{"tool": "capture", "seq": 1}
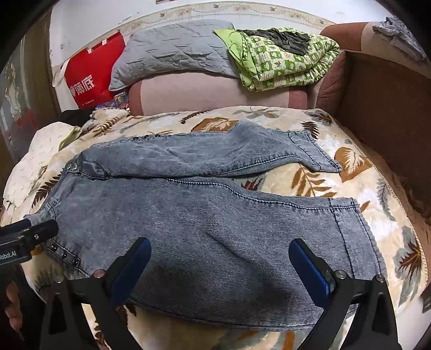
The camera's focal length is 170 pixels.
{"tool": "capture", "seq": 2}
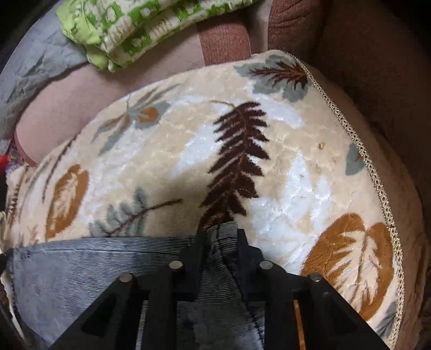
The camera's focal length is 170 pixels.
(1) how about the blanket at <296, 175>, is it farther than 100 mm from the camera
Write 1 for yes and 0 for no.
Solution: 1
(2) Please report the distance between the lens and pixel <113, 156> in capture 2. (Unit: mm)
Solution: 186
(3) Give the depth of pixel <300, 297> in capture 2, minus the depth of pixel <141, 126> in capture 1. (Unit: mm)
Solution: -415
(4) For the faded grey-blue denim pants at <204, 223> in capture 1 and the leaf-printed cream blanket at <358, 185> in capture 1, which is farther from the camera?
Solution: leaf-printed cream blanket
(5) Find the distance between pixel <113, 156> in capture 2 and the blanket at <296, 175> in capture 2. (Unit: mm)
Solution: 218
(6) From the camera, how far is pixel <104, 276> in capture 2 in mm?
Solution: 108
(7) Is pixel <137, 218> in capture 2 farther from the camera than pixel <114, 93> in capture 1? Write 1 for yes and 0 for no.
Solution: 0
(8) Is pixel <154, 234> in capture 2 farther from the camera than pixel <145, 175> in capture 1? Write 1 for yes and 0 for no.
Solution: 0
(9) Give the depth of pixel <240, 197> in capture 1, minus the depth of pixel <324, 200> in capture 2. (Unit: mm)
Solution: 93
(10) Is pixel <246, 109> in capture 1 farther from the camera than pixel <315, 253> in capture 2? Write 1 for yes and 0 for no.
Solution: 1
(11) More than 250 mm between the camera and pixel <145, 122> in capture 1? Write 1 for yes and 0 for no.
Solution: 1
